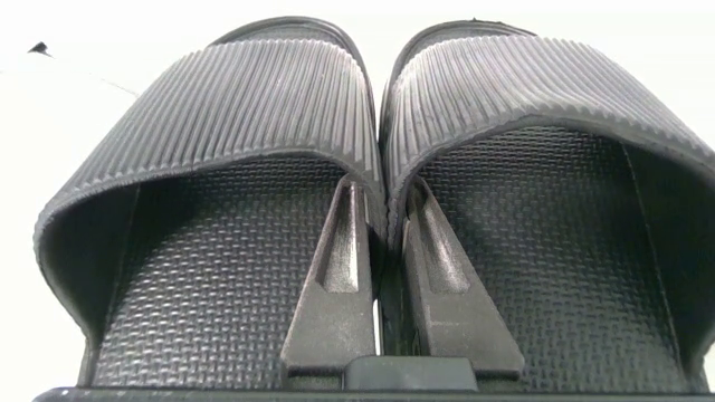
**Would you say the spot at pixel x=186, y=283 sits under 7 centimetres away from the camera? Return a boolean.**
False

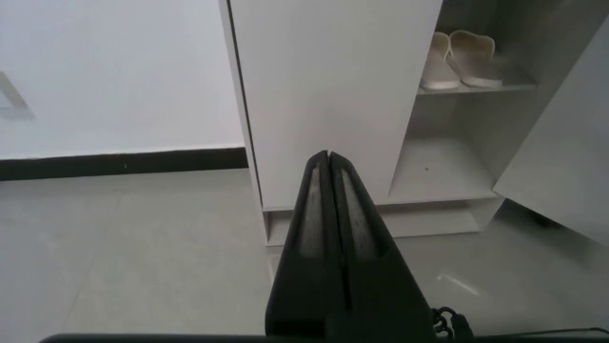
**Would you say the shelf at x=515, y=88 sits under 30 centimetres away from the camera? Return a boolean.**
False

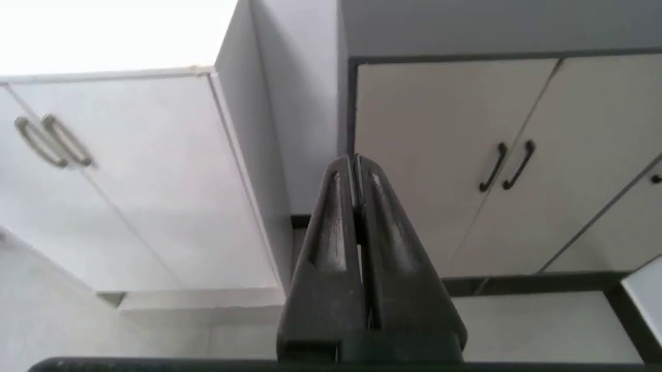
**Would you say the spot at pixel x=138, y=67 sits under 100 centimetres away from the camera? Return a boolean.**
True

